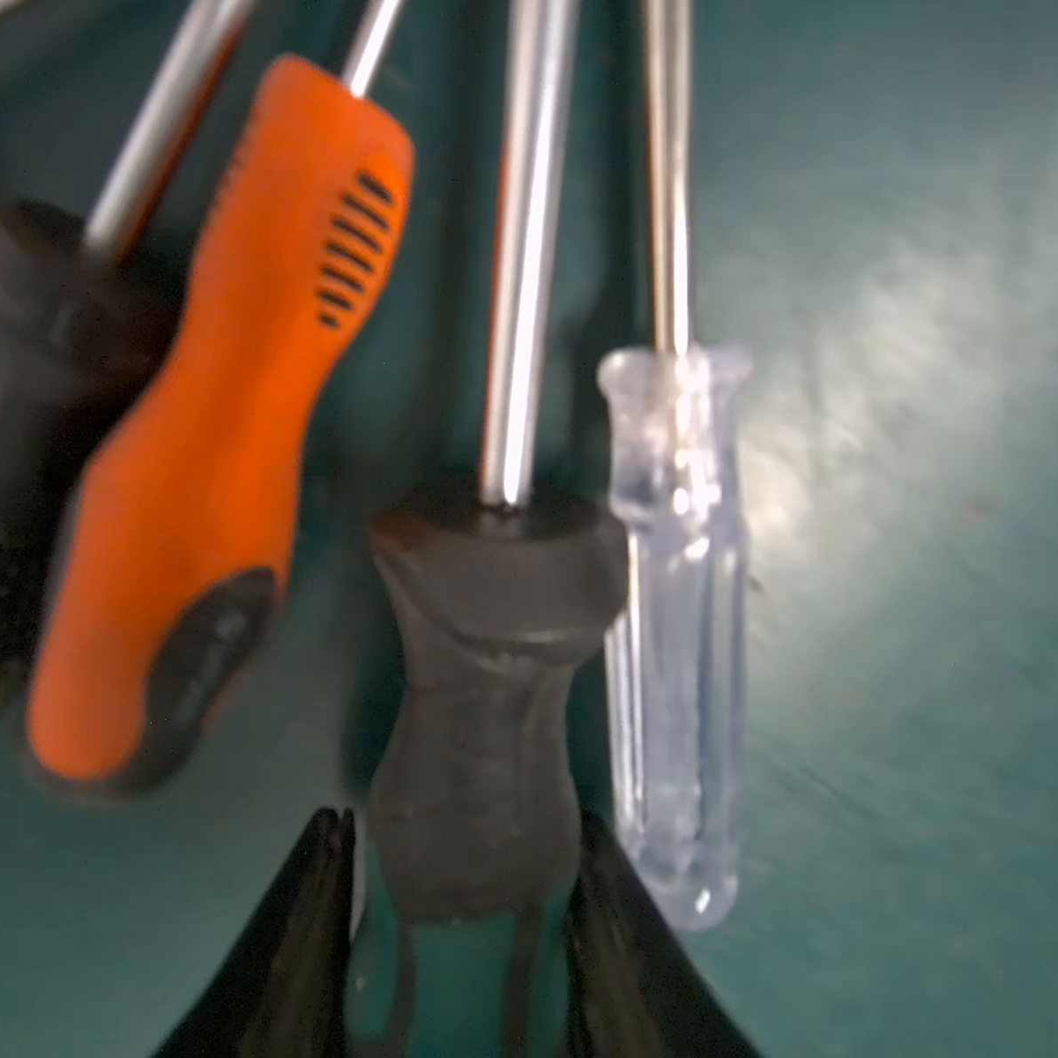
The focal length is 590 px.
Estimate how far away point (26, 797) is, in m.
0.108
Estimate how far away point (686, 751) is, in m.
0.086
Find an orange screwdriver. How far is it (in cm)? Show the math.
Position in the image: (182, 512)
Opposite edges: (93, 797), (333, 78)
Size in pixels = √((333 − 93)² + (797 − 78)²) = 758 px
Physical size ≈ 7.7 cm
Depth = focal length × physical size / size in pixels = 590 × 7.7 / 758 = 6.0 cm
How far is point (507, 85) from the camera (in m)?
0.062
